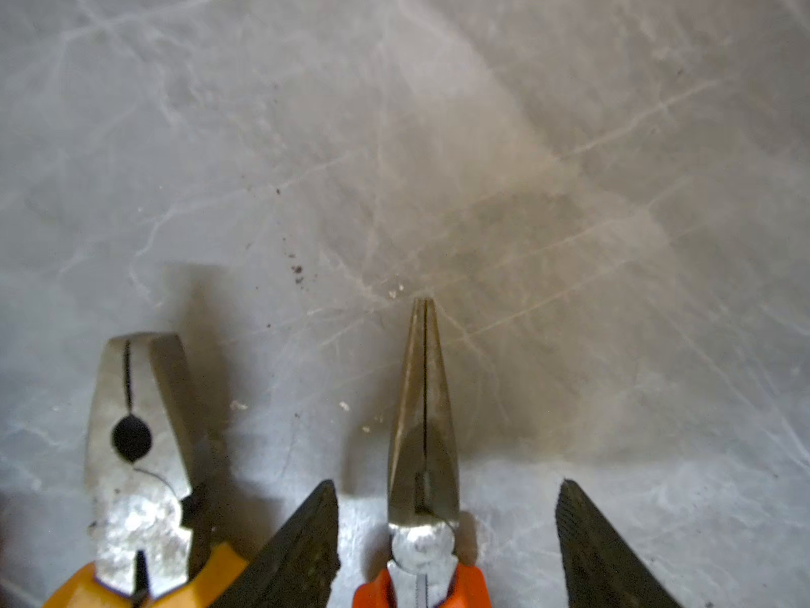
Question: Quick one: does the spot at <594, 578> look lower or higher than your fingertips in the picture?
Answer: lower

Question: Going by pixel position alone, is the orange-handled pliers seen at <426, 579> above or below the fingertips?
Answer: below

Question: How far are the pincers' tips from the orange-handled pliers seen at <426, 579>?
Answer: 0.7 inches

